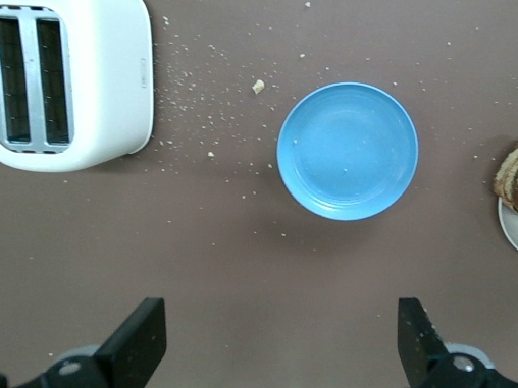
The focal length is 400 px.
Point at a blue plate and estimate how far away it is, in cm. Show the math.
Location: (347, 142)
Edge pixels: (277, 151), (417, 151)
Size in the image = 417 - 277 = 140 px
True size ~ 19.7 cm
Depth = focal length * true size / size in the image = 400 * 19.7 / 140 = 56.3 cm
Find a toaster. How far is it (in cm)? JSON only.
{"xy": [65, 46], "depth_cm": 39.5}
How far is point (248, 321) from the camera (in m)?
0.634
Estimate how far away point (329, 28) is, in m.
0.547
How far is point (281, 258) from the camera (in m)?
0.613
